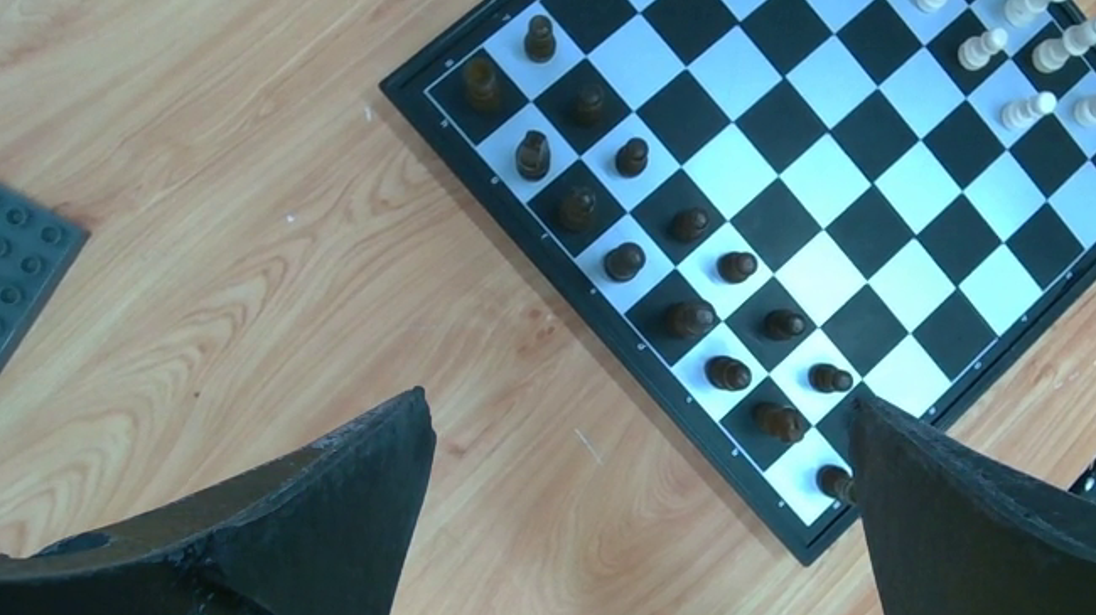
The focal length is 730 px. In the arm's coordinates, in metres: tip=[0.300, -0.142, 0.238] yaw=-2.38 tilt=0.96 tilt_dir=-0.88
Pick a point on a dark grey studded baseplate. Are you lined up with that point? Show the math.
Dark grey studded baseplate: at (0, 248)
Spot straight below the gripper: (594, 383)
Offset right in the image: about -0.272 m
Offset up in the image: about 0.057 m
Image right, in the arm's axes = (cos(yaw), sin(yaw)) = (cos(-2.38), sin(-2.38)) = (-0.724, -0.690)
Image up, in the arm's axes = (-sin(yaw), cos(yaw)) = (0.690, -0.724)
Move = offset right * image right + offset up * image up = -0.272 * (-0.724, -0.690) + 0.057 * (0.690, -0.724) = (0.236, 0.146) m
New position = tip + move = (0.300, -0.142) + (0.236, 0.146) = (0.536, 0.004) m
Distance to move = sqrt(0.236^2 + 0.146^2) = 0.278 m
Lined up (within 0.02 m)? 0.278 >= 0.02, so no
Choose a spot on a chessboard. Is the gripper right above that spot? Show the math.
Chessboard: at (705, 113)
Spot straight below the gripper: (594, 383)
Offset right in the image: about 0.052 m
Offset up in the image: about 0.136 m
Image right, in the arm's axes = (cos(yaw), sin(yaw)) = (cos(-2.38), sin(-2.38)) = (-0.724, -0.690)
Image up, in the arm's axes = (-sin(yaw), cos(yaw)) = (0.690, -0.724)
Move = offset right * image right + offset up * image up = 0.052 * (-0.724, -0.690) + 0.136 * (0.690, -0.724) = (0.056, -0.134) m
New position = tip + move = (0.300, -0.142) + (0.056, -0.134) = (0.356, -0.276) m
Distance to move = sqrt(0.056^2 + (-0.134)^2) = 0.145 m
Lined up (within 0.02 m)? 0.145 >= 0.02, so no
